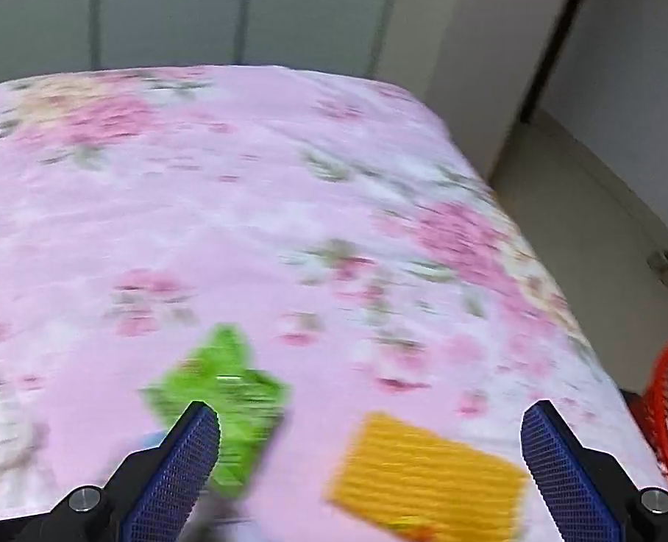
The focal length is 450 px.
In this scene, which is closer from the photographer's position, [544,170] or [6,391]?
[6,391]

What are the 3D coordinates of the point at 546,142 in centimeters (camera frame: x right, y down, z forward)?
(111.7, -69.8, 215.7)

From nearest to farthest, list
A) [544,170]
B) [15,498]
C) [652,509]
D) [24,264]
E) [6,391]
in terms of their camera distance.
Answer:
[652,509]
[15,498]
[6,391]
[24,264]
[544,170]

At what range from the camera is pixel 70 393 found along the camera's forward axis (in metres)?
0.18

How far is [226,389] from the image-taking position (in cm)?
18.0

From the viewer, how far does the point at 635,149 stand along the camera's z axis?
69.78 inches

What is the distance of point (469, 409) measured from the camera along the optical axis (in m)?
0.21

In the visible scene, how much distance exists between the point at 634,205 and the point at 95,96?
221.5cm

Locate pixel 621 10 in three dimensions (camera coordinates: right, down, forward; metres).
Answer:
(1.357, -1.296, 1.606)

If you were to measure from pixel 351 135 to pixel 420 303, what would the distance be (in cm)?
18.5

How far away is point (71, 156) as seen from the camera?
0.29 metres

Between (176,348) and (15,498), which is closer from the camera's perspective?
(15,498)

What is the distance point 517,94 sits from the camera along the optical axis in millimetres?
1066

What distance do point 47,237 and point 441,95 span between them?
973 millimetres

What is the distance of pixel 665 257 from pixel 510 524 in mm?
1892

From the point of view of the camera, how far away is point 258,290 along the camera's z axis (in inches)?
9.57

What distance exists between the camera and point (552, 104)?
7.240 feet

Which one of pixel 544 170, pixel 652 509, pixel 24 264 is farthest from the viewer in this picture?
pixel 544 170

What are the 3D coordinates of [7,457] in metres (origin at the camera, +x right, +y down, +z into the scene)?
(-0.137, 0.074, 0.140)

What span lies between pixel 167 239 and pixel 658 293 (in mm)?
1812

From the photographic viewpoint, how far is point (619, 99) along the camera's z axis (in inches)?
70.37

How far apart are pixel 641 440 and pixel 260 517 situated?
216 mm
